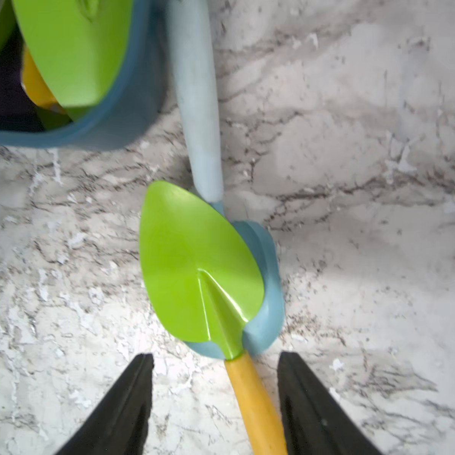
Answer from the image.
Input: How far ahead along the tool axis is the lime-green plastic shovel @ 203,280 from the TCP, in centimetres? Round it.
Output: Around 7cm.
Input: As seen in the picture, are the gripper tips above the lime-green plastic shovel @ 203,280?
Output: No.
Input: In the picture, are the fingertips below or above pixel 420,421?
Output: Above.
